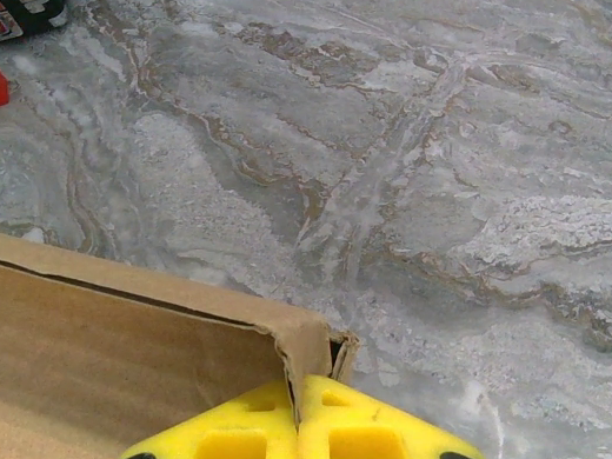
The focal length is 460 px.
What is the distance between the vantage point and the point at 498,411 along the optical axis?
0.247m

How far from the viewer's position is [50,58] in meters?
0.395

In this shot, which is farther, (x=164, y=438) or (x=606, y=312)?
(x=606, y=312)

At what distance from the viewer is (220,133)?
342 millimetres

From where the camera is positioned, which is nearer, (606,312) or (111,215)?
(606,312)

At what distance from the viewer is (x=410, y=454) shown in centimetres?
6.4

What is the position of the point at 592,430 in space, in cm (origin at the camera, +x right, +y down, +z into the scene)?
(14.8, 10.4, 24.0)

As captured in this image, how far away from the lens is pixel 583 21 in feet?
1.177

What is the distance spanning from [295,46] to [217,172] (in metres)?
0.130

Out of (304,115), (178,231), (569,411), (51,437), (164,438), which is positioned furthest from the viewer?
(304,115)

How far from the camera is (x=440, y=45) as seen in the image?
361mm

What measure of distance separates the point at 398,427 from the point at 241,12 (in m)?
0.399

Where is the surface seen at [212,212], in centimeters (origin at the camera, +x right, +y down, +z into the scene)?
(-6.4, -1.2, 31.4)

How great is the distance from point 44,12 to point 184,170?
0.205m

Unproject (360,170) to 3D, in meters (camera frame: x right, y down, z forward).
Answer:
(0.037, -0.041, 0.318)

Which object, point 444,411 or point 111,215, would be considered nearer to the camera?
point 444,411

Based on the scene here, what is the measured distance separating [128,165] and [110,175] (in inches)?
0.62

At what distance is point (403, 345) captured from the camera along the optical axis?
0.266 meters

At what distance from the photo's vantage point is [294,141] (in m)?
0.333

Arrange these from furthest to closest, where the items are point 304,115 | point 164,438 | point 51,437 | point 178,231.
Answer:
point 304,115 > point 178,231 > point 51,437 > point 164,438

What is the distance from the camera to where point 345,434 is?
0.235ft

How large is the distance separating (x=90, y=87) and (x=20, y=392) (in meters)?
0.319

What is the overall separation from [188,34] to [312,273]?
0.801 ft
